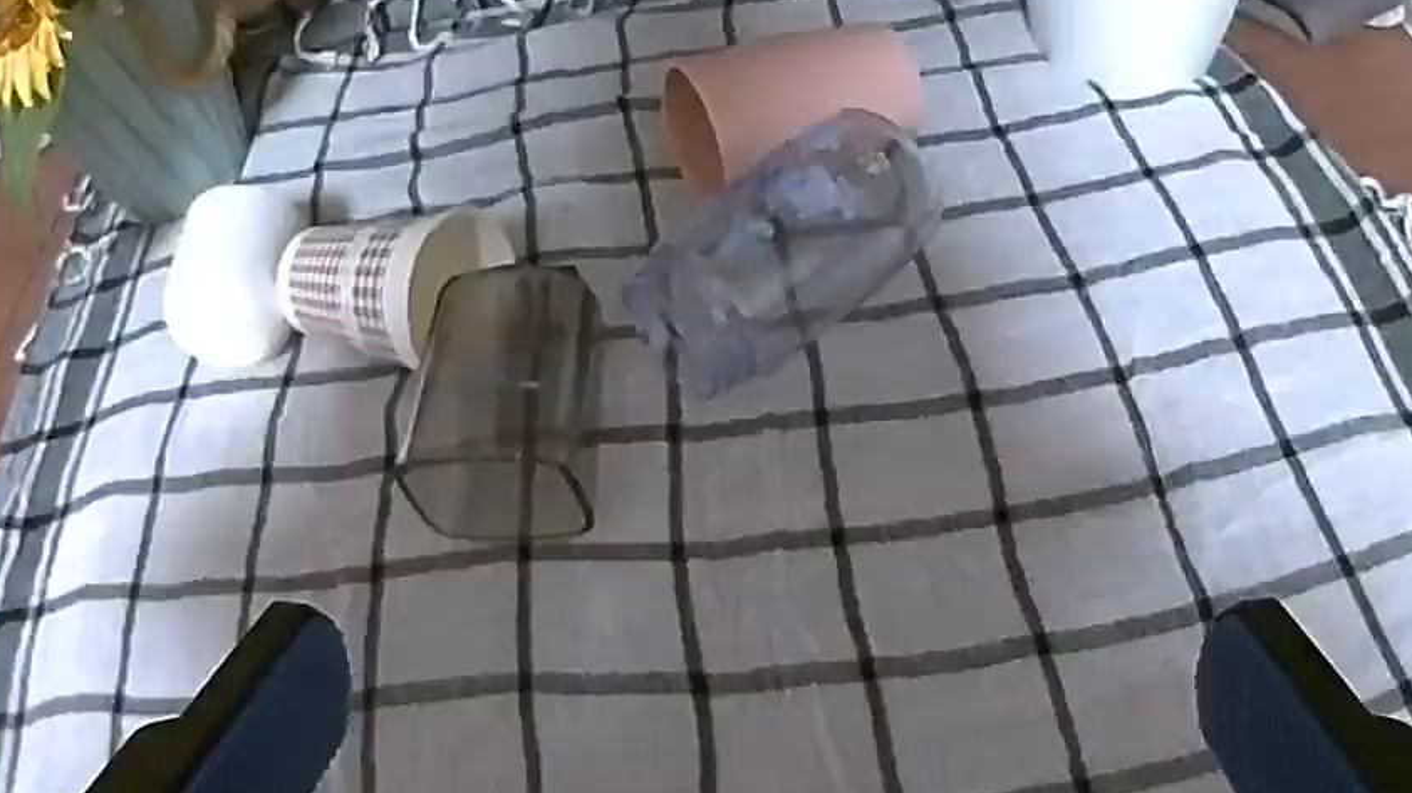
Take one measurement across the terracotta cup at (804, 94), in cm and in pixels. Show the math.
True span ≈ 12.0 cm
Edges: (666, 135), (913, 62)
Span in pixels = √((913 − 666)² + (135 − 62)²) = 258 px
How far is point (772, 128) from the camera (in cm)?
42.9
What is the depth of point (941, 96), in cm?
51.7
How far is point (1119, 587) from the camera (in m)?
0.329
